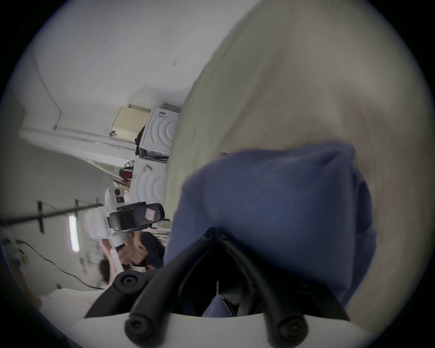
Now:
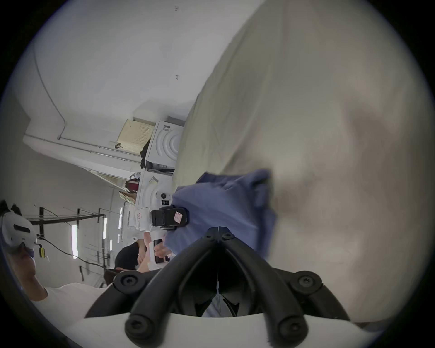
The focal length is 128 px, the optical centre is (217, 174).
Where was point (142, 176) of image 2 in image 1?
[136, 164]
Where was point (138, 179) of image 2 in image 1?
[132, 167]
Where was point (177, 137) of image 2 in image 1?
[172, 123]
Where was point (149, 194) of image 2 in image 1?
[143, 183]
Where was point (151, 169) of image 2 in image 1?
[146, 157]
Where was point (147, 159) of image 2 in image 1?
[141, 146]
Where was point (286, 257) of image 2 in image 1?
hidden
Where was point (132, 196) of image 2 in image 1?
[126, 184]
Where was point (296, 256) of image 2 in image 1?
hidden
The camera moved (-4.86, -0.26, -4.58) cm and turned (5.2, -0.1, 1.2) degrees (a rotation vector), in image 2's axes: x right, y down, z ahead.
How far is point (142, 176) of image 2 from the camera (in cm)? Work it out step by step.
In image 1: (136, 164)
Lens distortion: too large to triangulate
Estimated depth ≈ 118.0 cm
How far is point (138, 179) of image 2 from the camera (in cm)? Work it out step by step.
In image 1: (132, 167)
Lens distortion: too large to triangulate
Estimated depth ≈ 119.7 cm
